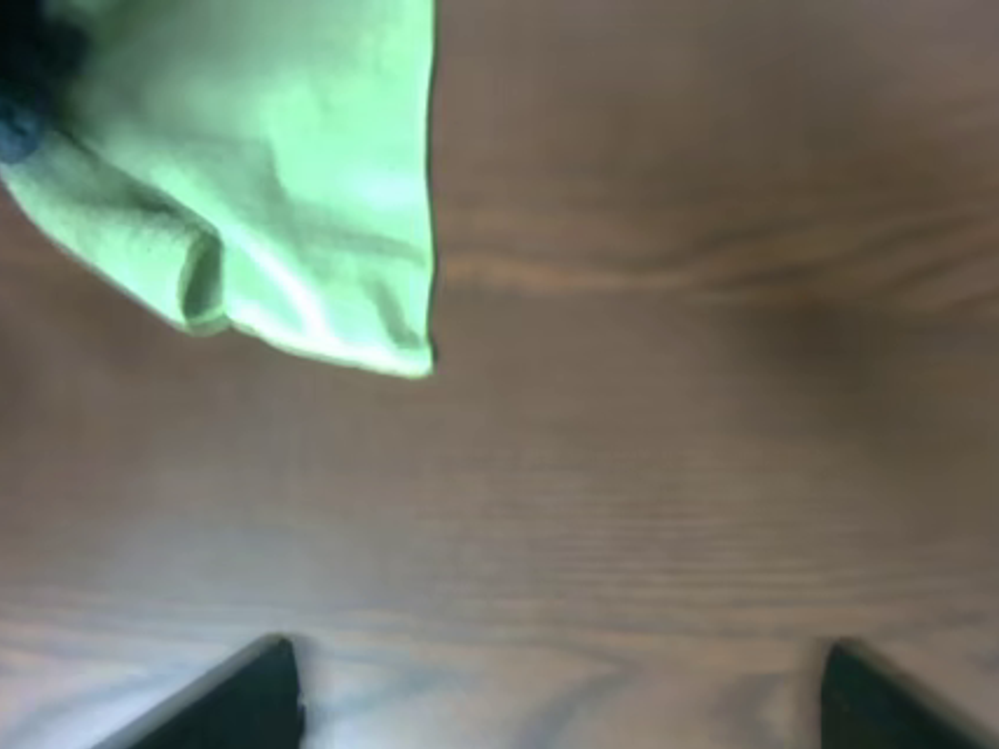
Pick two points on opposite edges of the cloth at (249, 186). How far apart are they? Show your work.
Physical span: about 19.9 cm
Edge pixels: (8, 185), (426, 188)
Span in the image = sqrt((426 - 8)^2 + (188 - 185)^2) = 418 px
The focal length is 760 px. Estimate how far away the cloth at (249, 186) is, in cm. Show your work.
Depth = focal length * physical span / span in the image = 760 * 19.9 / 418 = 36.2 cm
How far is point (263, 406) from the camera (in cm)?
35.7
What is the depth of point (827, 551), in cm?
36.5
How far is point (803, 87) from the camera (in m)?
0.406
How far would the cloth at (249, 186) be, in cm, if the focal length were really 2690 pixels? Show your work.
Depth = focal length * physical span / span in the image = 2690 * 19.9 / 418 = 128.1 cm
